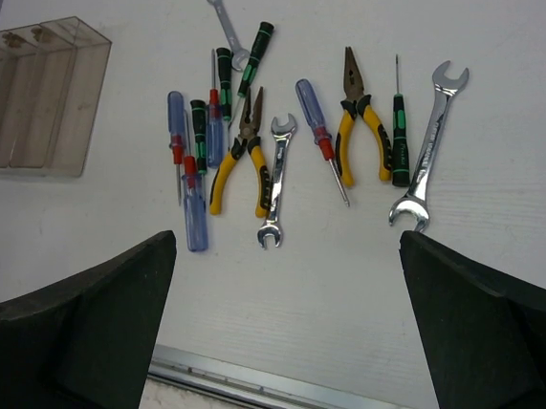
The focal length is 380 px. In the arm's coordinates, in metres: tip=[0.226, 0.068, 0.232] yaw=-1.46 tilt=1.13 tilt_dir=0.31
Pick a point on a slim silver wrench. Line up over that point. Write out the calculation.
Slim silver wrench: pixel (224, 19)
Spot straight below the gripper: (385, 263)
Gap right in the image ≈ -0.189 m
Gap up in the image ≈ 0.327 m
Image right, in the arm's axes = (cos(yaw), sin(yaw)) = (cos(-1.46), sin(-1.46)) = (0.111, -0.994)
Image up, in the arm's axes = (-sin(yaw), cos(yaw)) = (0.994, 0.111)
Move = gap right × image right + gap up × image up = -0.189 × (0.111, -0.994) + 0.327 × (0.994, 0.111) = (0.304, 0.224) m
New position = tip + move = (0.226, 0.068) + (0.304, 0.224) = (0.530, 0.292) m
Length of the move = √(0.304² + 0.224²) = 0.378 m
Lined up already (within 0.02 m)? 0.378 ≥ 0.02, so no
